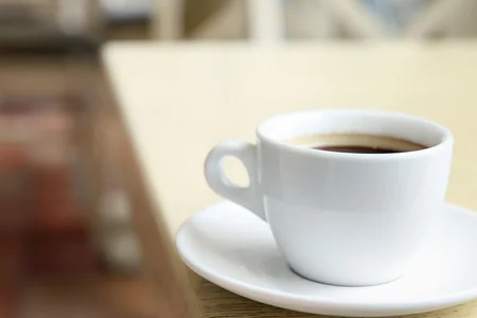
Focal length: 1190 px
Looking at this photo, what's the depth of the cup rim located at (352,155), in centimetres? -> 48.6
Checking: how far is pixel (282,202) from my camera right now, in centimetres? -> 51.1
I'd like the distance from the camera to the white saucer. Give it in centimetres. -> 50.1
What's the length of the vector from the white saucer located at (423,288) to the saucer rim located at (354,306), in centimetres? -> 5.0
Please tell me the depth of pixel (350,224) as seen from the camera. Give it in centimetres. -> 49.4
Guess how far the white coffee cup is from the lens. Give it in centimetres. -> 49.0
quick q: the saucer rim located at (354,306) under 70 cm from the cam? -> yes
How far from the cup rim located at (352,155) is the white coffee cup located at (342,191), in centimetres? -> 1.6
